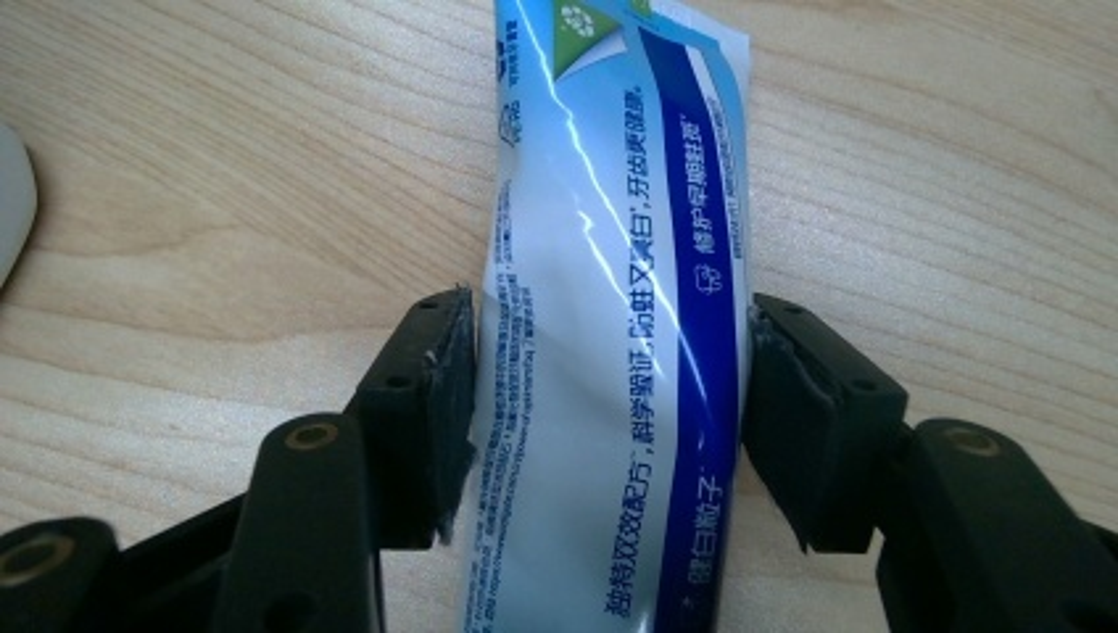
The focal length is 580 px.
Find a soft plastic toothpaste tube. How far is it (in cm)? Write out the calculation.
Pixel: (615, 296)
Edges: (482, 311), (746, 326)
Apparent size = √((746 - 482)² + (326 - 311)²) = 264 px
True size ≈ 3.8 cm
Distance from the camera = focal length × true size / apparent size = 580 × 3.8 / 264 = 8.3 cm
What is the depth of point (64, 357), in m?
0.118
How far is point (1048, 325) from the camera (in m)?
0.114
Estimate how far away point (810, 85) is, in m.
0.117
